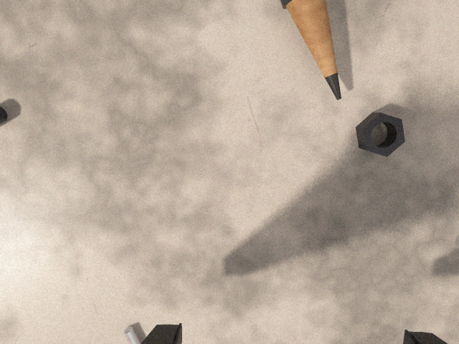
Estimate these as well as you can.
Is the nut at (391, 136) found on the right side of the jaws from the camera's view? Yes or no? yes
Need the left-right offset of the point at (158, 74) wrt the fingertips. In centimeters, please. Round it. Say it as you would aloud. left four centimetres
What's the hand-relative offset to the point at (336, 226) (centimeters)? Round it. Say it as you would aloud. right two centimetres, up three centimetres, forward two centimetres
Please estimate the fingertips' distance from the point at (44, 317). In centimeters, please. Round it. Say it as you would aloud. nine centimetres
I want to point straight at the point at (158, 74). In my camera view, up or down? up
Question for the scene: gripper goes 4.6 centimetres ahead in its facing direction — is the nut at (391, 136) still beyond it? Yes or no? no
How far above or below the gripper's pointing line is the nut at (391, 136) in the wrist camera image (centimeters)? Round it. Say it as you would aloud. up six centimetres
How much more forward travel do the fingers need to be level with the point at (158, 74) (centimeters)? Round it. Say it as you would aloud. two centimetres
